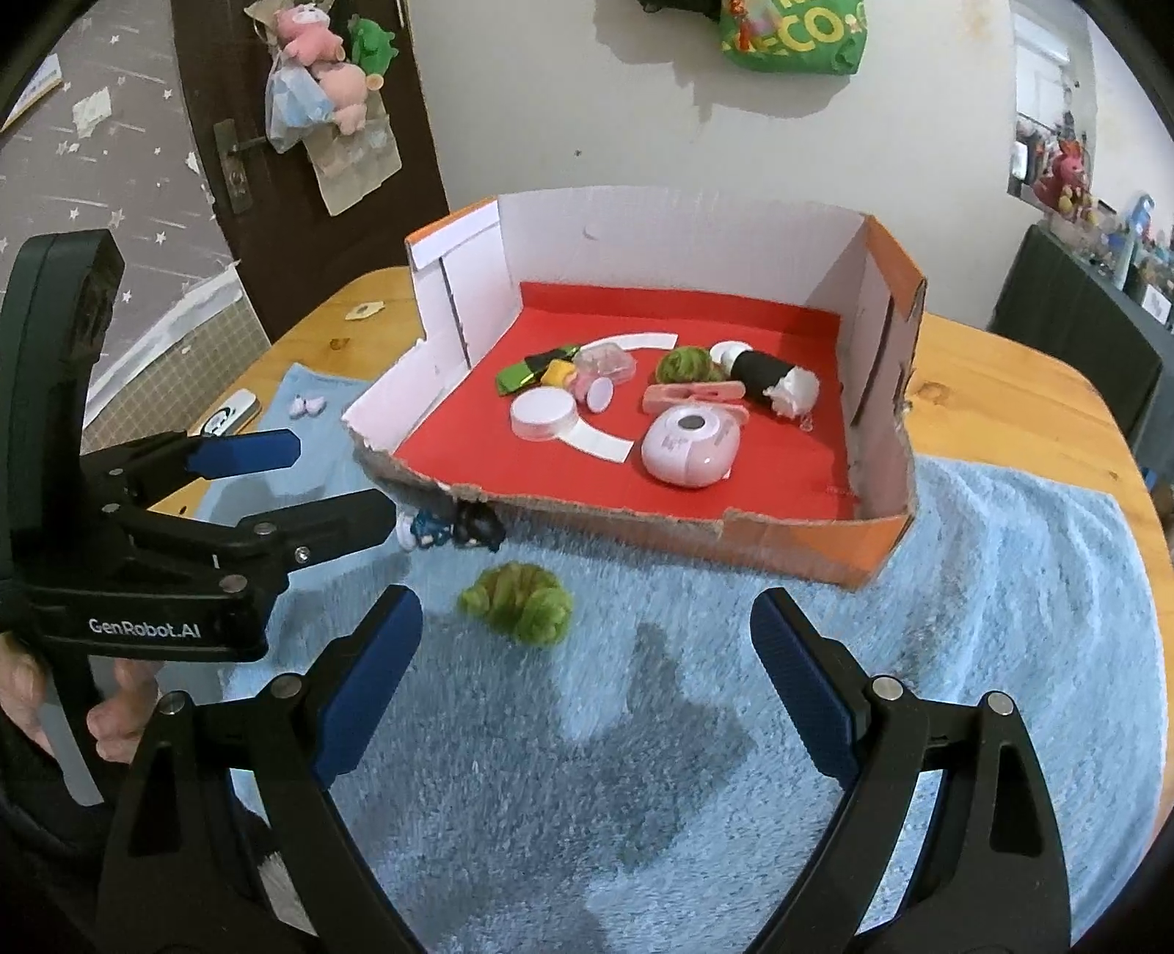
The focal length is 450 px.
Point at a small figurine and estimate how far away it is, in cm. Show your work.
Location: (475, 525)
Endpoints: (453, 522), (504, 529)
Apparent size = √((504 − 453)² + (529 − 522)²) = 51 px
Actual size ≈ 2.5 cm
Depth = focal length × actual size ÷ apparent size = 450 × 2.5 ÷ 51 = 22.1 cm
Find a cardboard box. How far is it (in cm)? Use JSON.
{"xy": [817, 282], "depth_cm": 26.2}
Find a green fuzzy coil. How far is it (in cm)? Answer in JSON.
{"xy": [523, 601], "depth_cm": 16.7}
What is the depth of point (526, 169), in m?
1.17
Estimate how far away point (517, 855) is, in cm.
11.8
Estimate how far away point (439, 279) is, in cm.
27.3
